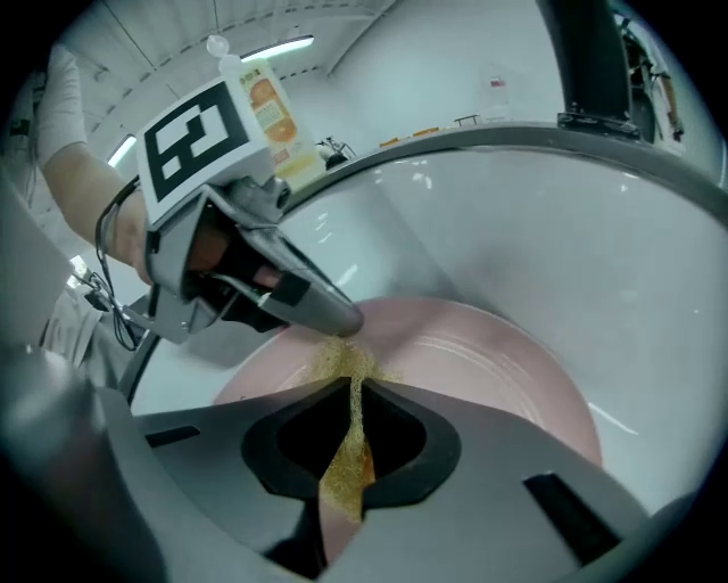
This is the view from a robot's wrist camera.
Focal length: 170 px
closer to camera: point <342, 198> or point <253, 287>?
point <253, 287>
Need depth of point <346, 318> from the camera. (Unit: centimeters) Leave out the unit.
12.5
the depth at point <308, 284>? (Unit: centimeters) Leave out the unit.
10.1
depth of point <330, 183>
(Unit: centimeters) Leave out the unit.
17.6
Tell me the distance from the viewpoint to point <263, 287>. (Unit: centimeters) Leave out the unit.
9.8
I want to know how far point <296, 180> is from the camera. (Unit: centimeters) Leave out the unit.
22.5
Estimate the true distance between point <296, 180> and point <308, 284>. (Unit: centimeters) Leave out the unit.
21.7
